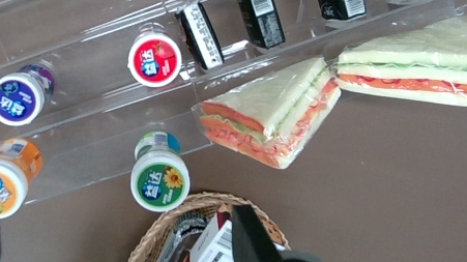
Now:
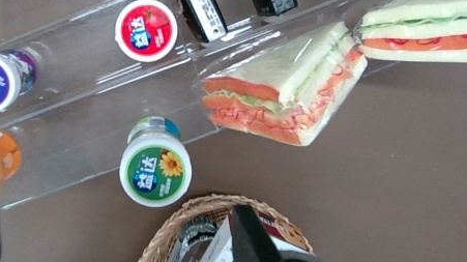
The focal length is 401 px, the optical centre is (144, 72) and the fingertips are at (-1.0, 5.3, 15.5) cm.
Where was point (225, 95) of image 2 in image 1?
[219, 119]
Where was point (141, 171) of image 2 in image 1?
[148, 183]
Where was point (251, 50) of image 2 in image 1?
[243, 76]
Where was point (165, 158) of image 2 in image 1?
[169, 173]
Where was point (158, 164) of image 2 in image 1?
[163, 177]
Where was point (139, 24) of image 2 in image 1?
[149, 55]
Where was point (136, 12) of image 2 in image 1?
[146, 46]
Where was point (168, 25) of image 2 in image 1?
[173, 57]
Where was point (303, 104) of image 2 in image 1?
[283, 136]
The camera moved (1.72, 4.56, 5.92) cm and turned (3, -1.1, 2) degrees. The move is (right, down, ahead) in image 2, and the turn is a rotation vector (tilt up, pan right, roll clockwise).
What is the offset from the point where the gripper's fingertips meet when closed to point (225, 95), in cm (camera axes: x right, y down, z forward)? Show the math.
In image 1: (219, 119)
Lens distortion: small
Corrected for the turn = (219, 119) rotated by (-3, 1.1, -2) degrees = (230, 138)
Disparity in y = 138 - 95 = 43 px
Pixels from centre = 138 - 72 = 66 px
Depth = (focal length * move down - pixels from centre * move ahead) / disparity = (401 * 4.56 - 66 * 5.92) / 43 = (1828.56 - 390.72) / 43 = 1437.84 / 43 = 33.4 cm
Right of the camera = (x - centre x) * depth / focal length = (225 - 144) * 33.4 / 401 = 6.7 cm
Down from the camera = (y - centre y) * depth / focal length = (95 - 72) * 33.4 / 401 = 1.9 cm
Offset = (right, down, depth) - fingertips = (6.7, 1.9, 33.4) - (-1.0, 5.3, 15.5) = (7.7, -3.4, 17.9) cm
Would the fingertips close on that exact spot? no
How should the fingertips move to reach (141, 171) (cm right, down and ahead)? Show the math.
In image 1: (148, 183)
Lens distortion: small
Corrected for the turn = (148, 183) rotated by (-3, 1.1, -2) degrees = (160, 206)
Disparity in y = 206 - 171 = 35 px
Pixels from centre = 206 - 72 = 134 px
Depth = (focal length * move down - pixels from centre * move ahead) / disparity = (401 * 4.56 - 134 * 5.92) / 35 = (1828.56 - 793.28) / 35 = 1035.28 / 35 = 29.6 cm
Right of the camera = (x - centre x) * depth / focal length = (141 - 144) * 29.6 / 401 = -0.2 cm
Down from the camera = (y - centre y) * depth / focal length = (171 - 72) * 29.6 / 401 = 7.3 cm
Offset = (right, down, depth) - fingertips = (-0.2, 7.3, 29.6) - (-1.0, 5.3, 15.5) = (0.8, 2.0, 14.1) cm
Would the fingertips close on that exact spot? no
